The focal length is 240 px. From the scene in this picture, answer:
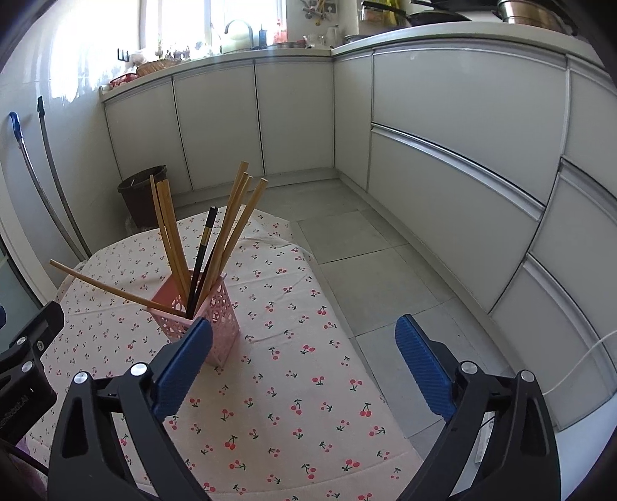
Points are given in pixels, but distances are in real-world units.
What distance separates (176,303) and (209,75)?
3.592ft

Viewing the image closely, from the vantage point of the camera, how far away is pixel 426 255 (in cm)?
76.9

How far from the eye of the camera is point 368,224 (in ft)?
3.23

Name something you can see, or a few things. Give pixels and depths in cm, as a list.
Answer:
- holder (220, 308): 25.5 cm
- chopsticks (225, 232): 22.9 cm

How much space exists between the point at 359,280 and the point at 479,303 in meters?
0.38

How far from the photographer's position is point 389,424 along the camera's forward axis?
196 mm

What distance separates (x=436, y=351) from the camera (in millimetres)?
75

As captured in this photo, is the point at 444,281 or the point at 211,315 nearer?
the point at 211,315

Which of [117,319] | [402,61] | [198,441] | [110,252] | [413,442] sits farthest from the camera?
[402,61]

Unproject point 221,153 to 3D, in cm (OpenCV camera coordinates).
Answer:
(-42.3, -51.6, 108.6)

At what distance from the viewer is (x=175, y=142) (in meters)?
0.96

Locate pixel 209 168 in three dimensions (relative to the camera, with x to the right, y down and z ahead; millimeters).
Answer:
(-496, -448, 1115)

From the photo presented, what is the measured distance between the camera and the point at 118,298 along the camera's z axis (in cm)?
35.0

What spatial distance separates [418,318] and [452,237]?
25.1cm

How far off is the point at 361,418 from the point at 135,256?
0.53 meters

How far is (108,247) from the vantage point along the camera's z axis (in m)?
0.49

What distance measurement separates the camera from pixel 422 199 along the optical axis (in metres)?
0.68

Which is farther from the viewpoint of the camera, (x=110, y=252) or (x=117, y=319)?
(x=110, y=252)
